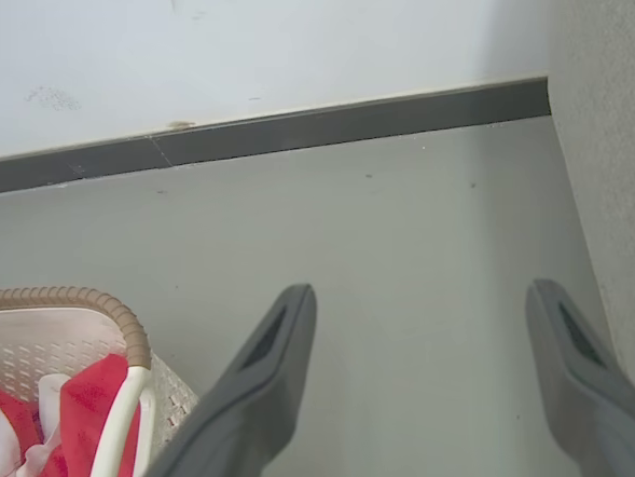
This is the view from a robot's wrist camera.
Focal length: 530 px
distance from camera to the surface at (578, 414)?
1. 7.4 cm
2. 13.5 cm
1.
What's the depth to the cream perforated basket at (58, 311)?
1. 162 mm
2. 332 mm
2.
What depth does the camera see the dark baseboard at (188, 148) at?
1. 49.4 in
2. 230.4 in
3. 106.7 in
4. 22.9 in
4.
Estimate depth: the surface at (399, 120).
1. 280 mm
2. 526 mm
2.
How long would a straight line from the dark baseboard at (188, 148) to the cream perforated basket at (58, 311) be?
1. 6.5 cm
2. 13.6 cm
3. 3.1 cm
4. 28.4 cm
4.
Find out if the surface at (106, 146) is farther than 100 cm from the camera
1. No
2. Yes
1.
